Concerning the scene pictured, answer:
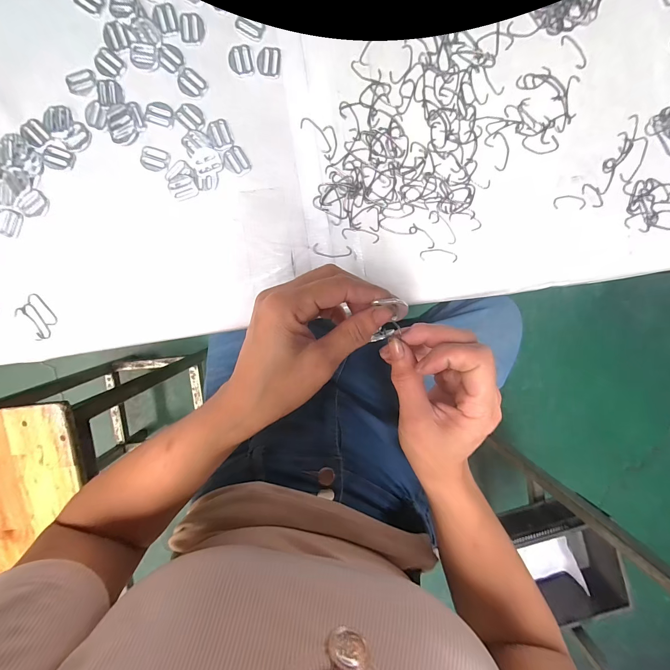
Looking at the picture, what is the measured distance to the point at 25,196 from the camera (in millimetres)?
312

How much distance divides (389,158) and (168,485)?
1.174 feet

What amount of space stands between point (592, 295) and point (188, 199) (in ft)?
4.68

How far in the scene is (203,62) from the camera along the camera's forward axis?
12.04 inches

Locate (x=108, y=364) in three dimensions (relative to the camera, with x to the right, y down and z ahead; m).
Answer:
(-0.736, 0.096, 0.985)

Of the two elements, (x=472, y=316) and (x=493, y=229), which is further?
(x=472, y=316)

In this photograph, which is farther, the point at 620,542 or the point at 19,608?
the point at 620,542

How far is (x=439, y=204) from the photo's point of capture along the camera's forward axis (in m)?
0.32

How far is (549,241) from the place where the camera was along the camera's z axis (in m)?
0.33

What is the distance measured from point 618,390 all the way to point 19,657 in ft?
5.86

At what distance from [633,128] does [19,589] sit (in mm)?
637

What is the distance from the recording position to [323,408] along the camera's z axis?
1.196 feet

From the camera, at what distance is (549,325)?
1.13 m

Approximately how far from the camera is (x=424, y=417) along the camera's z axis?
198 millimetres

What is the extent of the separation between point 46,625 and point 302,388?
0.602 ft

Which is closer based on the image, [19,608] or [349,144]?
[19,608]

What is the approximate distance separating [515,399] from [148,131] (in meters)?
1.40

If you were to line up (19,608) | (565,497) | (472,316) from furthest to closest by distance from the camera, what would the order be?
(565,497)
(472,316)
(19,608)

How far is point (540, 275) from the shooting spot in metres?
0.34

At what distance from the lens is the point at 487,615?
250 mm

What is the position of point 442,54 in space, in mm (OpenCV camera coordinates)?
(110, -285, 308)

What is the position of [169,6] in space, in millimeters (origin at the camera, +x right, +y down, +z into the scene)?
(-164, -325, 300)

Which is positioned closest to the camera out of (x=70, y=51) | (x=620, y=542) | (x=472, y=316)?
(x=70, y=51)
